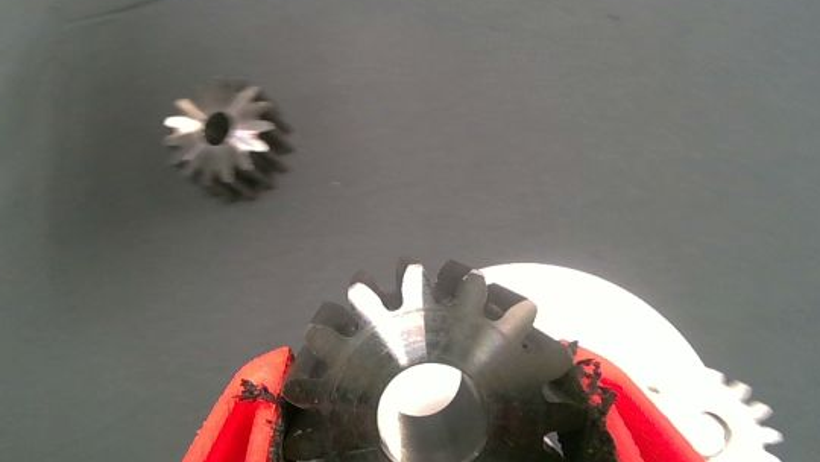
The width of the smaller bevel gear at <228, 140> is 4.9 centimeters.
In camera coordinates, the smaller bevel gear at <228, 140> has a depth of 24.7 centimeters.
